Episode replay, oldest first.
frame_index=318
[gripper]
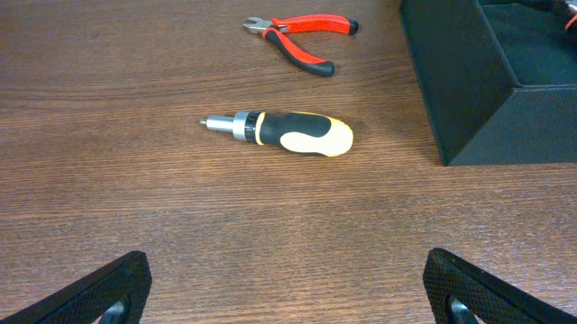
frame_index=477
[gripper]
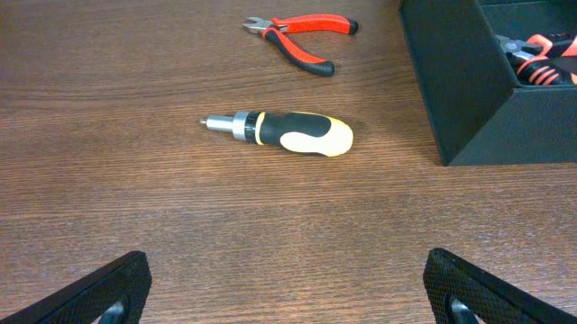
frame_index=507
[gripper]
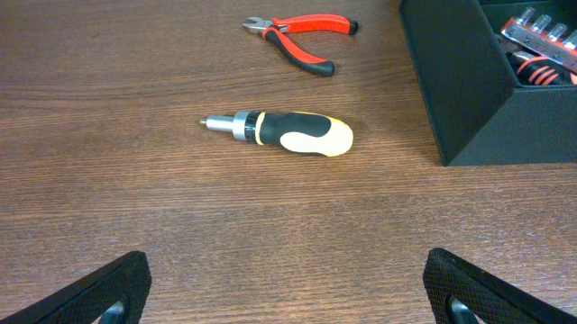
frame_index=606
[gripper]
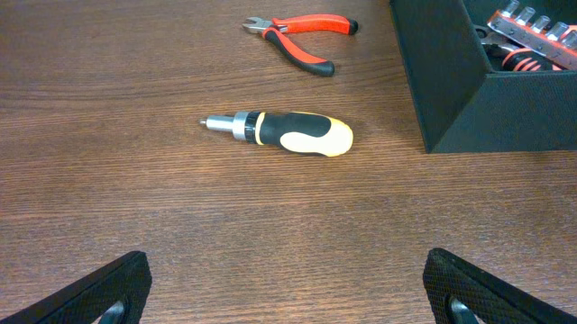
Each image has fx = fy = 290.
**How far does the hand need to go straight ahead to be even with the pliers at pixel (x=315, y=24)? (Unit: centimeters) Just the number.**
24.1

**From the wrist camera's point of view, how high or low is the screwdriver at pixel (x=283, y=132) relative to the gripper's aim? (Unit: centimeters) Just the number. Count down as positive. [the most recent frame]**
-0.2

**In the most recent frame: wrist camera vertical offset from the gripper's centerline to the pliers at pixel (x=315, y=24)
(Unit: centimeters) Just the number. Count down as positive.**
-6.8

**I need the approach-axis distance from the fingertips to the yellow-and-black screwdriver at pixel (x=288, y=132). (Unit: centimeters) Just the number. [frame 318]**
11.8

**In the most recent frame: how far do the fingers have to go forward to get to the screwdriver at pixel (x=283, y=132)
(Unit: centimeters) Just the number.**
12.0

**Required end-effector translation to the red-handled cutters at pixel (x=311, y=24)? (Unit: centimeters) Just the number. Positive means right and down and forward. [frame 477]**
+2.1, -6.8, +24.1

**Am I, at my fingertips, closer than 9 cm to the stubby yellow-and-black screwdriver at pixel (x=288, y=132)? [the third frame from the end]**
No

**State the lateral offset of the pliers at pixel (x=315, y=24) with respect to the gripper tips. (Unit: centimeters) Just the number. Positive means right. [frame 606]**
+2.5

